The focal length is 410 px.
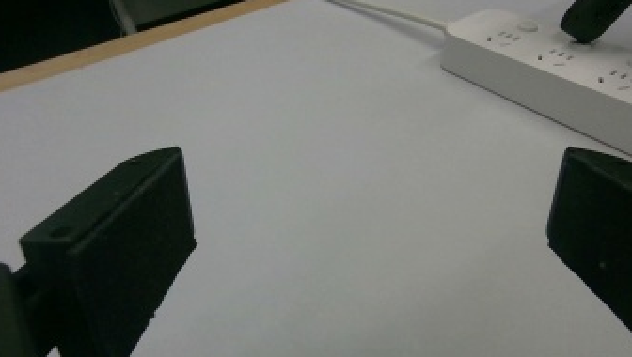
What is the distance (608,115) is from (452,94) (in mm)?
105

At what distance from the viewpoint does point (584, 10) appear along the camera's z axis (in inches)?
10.40

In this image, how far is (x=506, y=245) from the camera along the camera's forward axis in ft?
0.649

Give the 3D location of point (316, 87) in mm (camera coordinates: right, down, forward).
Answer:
(1, -74, 336)

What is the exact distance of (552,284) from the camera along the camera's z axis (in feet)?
0.585

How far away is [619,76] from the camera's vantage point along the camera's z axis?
246 mm

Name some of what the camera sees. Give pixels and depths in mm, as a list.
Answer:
- strip (602,91): 235 mm

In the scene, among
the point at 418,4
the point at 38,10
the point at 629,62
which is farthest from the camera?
the point at 38,10

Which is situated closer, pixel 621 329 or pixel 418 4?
pixel 621 329

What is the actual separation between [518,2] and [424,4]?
0.100 metres

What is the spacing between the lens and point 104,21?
1607 mm

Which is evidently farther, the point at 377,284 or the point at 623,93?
the point at 623,93

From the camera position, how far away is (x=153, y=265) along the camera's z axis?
83 mm

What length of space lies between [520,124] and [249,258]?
0.198 metres

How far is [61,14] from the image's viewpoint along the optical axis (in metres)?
1.555

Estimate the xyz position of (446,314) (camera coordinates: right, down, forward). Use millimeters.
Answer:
(57, 60, 174)

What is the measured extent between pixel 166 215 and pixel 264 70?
299mm

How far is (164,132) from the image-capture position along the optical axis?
0.310 metres
